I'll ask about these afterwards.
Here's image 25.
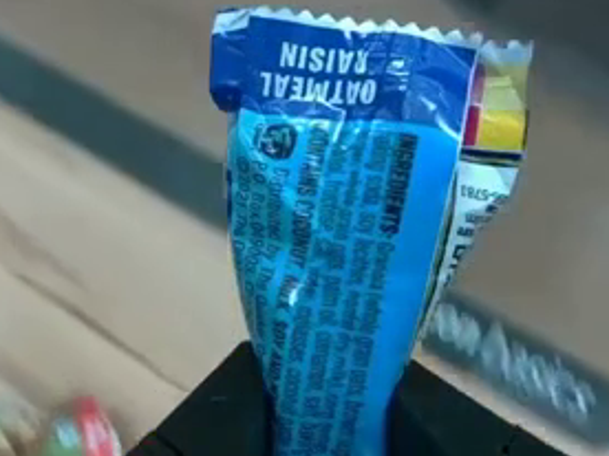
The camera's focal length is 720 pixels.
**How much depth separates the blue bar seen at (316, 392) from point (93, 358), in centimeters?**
20.5

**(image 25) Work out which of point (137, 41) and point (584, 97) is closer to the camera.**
point (584, 97)

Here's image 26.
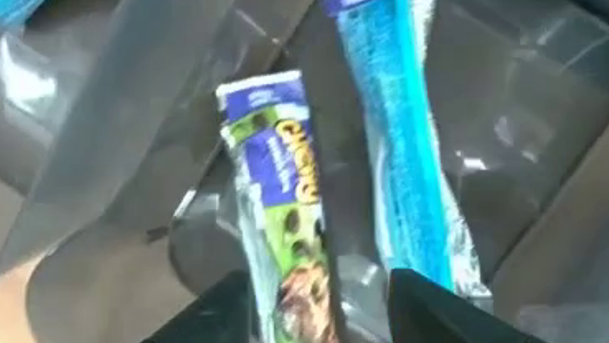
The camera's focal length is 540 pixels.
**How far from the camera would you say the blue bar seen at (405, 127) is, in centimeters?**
18.5

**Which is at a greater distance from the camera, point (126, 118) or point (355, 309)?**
point (355, 309)

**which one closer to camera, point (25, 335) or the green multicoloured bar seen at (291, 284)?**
green multicoloured bar seen at (291, 284)

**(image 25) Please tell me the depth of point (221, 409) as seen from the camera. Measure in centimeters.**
7.9

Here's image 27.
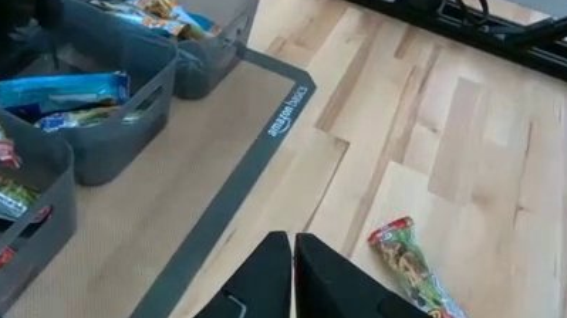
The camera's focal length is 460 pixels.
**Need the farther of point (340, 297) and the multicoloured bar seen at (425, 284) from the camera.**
multicoloured bar seen at (425, 284)

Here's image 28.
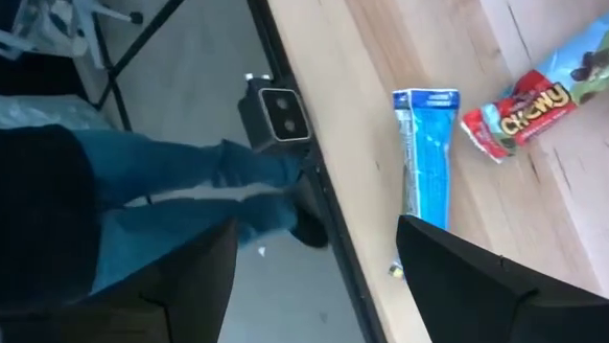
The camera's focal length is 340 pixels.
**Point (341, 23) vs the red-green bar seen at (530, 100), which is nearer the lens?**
red-green bar seen at (530, 100)

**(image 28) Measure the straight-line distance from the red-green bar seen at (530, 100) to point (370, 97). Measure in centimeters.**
10.1

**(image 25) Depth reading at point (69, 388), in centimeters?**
29.3

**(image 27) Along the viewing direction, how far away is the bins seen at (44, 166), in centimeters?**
34.3

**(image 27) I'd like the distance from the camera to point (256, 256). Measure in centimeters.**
9.1

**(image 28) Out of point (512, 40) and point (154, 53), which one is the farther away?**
point (154, 53)

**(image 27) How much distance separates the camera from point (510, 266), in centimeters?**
42.5

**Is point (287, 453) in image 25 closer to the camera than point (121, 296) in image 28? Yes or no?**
no

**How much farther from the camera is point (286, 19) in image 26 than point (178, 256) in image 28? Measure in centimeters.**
14.5

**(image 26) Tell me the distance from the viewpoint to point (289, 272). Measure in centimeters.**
19.4

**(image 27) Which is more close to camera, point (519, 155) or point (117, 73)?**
point (117, 73)

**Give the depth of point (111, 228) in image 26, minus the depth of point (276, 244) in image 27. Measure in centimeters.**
13.9

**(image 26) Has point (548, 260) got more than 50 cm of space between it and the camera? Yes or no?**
no

